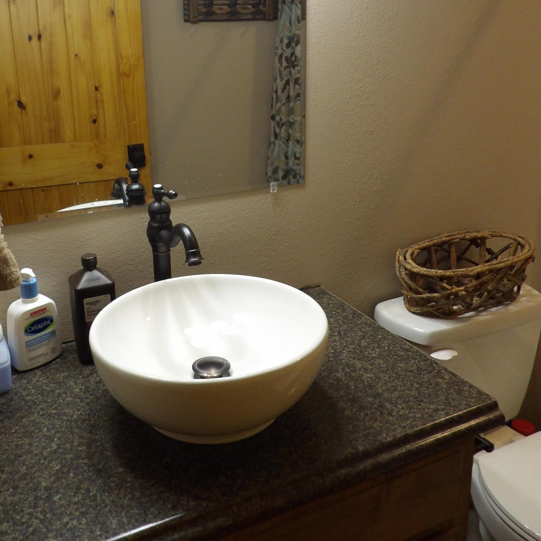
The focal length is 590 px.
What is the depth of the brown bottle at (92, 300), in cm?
116.3
